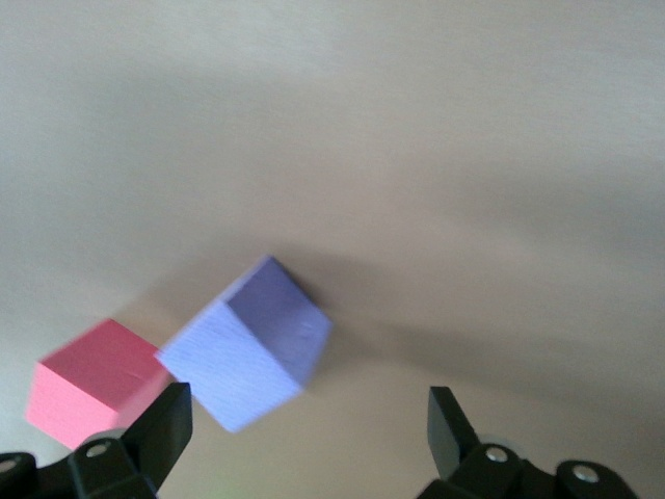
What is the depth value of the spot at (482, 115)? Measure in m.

0.193

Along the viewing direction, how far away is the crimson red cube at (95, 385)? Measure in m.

0.258

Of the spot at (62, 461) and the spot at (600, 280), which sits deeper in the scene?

spot at (600, 280)

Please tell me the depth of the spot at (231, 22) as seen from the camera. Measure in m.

0.205

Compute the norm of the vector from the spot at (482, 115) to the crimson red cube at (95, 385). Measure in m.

0.280

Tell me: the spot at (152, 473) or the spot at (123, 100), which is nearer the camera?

spot at (152, 473)

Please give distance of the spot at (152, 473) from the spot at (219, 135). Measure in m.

0.172

